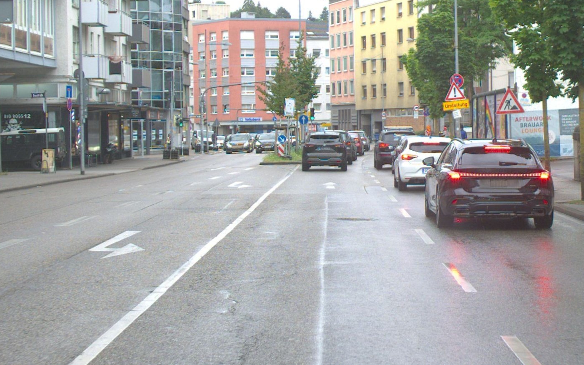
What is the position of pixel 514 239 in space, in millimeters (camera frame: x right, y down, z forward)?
(3319, 843, 21204)

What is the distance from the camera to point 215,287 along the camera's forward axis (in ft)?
47.5

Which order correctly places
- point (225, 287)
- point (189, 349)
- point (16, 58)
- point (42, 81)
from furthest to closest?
point (42, 81) → point (16, 58) → point (225, 287) → point (189, 349)

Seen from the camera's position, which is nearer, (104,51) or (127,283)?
(127,283)

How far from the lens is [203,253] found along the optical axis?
60.2ft

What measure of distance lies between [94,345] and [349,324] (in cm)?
235

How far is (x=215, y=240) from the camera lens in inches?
817

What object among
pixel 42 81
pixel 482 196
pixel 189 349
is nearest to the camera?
pixel 189 349

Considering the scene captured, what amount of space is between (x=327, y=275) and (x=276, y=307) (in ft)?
9.52

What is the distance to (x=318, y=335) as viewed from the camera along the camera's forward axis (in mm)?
11354

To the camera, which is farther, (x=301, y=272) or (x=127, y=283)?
(x=301, y=272)

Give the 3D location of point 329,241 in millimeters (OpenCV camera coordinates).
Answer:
(541, 854, 20698)

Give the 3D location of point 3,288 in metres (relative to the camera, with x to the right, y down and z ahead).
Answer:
(-2.84, 1.03, 14.15)

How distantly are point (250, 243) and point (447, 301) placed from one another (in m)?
7.23

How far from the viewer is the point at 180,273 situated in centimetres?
1566

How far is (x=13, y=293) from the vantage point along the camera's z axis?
14034 mm

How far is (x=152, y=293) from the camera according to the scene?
13.8 m

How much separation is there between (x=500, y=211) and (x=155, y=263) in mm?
6951

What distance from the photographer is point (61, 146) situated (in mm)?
64858

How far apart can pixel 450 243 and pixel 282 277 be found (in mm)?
5244

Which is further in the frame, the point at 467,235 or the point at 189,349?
the point at 467,235

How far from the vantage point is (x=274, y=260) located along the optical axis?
17677 mm

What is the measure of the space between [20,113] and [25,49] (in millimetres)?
9779
